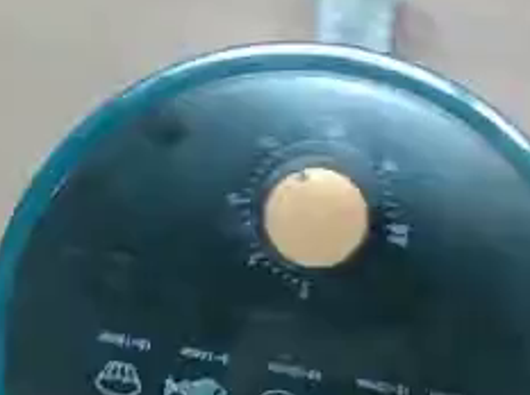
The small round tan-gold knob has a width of 31 mm.
